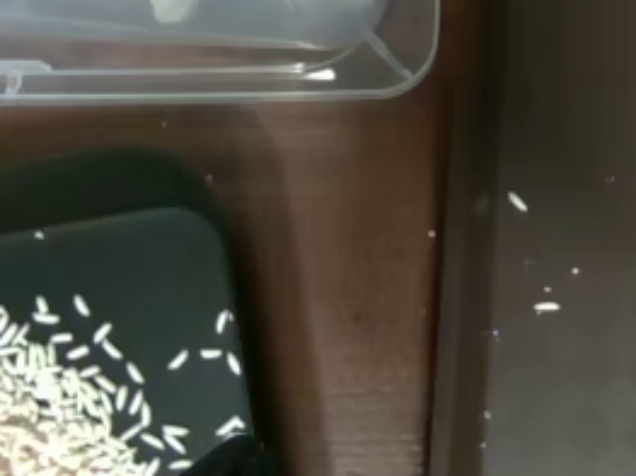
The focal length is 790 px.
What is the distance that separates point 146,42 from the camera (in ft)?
0.779

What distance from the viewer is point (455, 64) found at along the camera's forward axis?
0.740 feet

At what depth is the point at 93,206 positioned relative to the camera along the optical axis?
0.775 ft

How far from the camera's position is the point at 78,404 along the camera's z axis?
22.6 cm

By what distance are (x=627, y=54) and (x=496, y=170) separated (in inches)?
2.10

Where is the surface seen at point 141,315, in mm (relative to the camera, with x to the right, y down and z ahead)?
(-46, 21, 229)

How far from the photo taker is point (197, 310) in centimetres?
22.9

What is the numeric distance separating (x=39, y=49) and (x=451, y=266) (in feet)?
0.433

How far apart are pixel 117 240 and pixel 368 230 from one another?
0.225ft

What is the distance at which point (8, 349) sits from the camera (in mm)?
230

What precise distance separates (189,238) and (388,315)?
59 millimetres

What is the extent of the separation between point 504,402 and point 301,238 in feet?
0.241

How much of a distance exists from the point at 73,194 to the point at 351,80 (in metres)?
0.083

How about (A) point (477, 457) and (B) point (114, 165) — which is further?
(B) point (114, 165)

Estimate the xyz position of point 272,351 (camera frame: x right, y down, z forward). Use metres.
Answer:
(-0.011, 0.031, 0.227)

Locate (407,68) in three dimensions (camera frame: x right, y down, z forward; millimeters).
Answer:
(26, -49, 227)

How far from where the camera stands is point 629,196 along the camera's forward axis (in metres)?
0.215

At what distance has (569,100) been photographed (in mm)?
220

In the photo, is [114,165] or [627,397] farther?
[114,165]

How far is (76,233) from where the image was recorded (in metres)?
0.234
